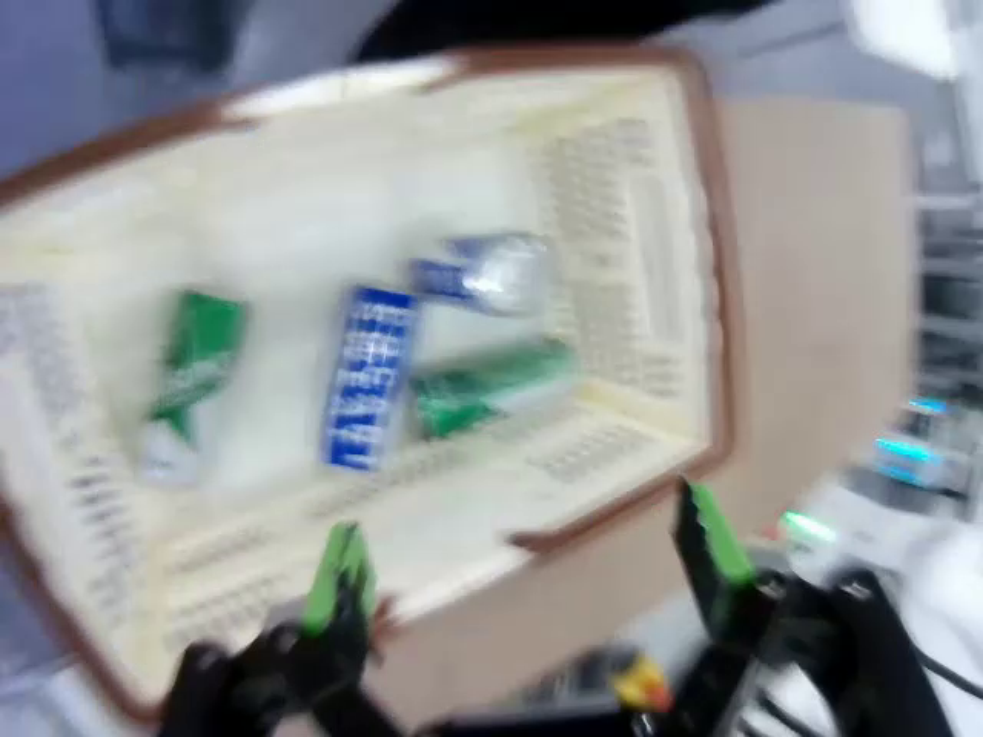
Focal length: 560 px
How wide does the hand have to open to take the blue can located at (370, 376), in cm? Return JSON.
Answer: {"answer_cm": 5.2}
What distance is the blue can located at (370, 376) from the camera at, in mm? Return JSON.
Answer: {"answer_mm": 387}
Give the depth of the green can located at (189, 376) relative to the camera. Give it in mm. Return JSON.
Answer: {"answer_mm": 342}
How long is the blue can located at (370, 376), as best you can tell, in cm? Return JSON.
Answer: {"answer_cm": 13.3}
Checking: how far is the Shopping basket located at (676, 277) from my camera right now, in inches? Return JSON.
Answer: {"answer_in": 12.6}
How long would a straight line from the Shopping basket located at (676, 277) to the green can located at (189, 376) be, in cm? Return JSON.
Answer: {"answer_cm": 32.4}
